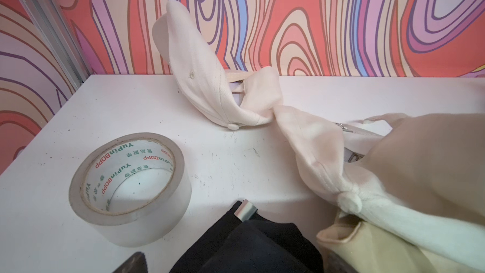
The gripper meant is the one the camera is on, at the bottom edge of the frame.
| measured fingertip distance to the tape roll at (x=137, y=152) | 15.9 centimeters |
